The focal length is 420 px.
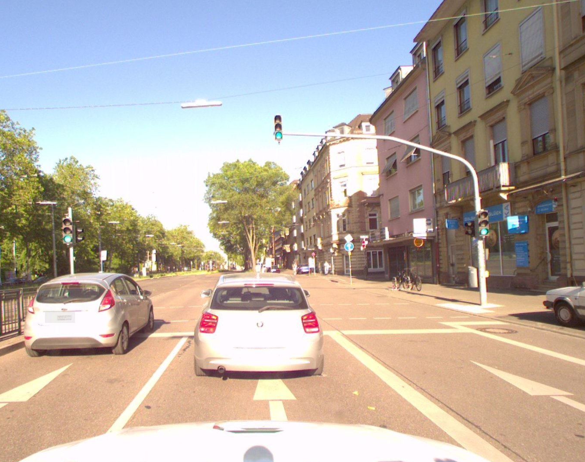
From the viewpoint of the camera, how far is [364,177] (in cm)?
4951

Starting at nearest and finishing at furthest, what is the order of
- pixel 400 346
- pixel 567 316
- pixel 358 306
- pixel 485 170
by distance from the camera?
pixel 400 346 → pixel 567 316 → pixel 358 306 → pixel 485 170

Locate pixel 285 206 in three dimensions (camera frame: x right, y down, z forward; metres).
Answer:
(-1.55, -3.88, 69.07)

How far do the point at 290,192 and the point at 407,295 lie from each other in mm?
48472

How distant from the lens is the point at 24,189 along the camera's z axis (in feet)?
128

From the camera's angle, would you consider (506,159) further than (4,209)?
No

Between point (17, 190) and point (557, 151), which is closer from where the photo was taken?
point (557, 151)

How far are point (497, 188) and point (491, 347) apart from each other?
12.4 m

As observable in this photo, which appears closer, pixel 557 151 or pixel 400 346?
pixel 400 346

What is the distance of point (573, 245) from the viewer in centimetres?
1580

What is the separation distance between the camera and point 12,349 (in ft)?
20.1

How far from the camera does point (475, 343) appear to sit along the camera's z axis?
26.8ft

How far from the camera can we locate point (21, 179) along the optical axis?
4287cm

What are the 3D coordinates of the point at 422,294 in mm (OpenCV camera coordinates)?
(5499, 2799, 18942)

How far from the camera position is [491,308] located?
13.6m

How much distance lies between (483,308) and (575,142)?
262 inches

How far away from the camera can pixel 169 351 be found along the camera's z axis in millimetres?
7156

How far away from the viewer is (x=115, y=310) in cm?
669

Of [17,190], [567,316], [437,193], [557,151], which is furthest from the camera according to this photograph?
[17,190]

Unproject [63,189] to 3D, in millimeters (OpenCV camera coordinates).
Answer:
(-29126, -5226, 50477)

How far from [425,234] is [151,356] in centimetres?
2108

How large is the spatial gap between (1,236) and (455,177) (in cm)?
4598

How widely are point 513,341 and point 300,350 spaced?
5341mm
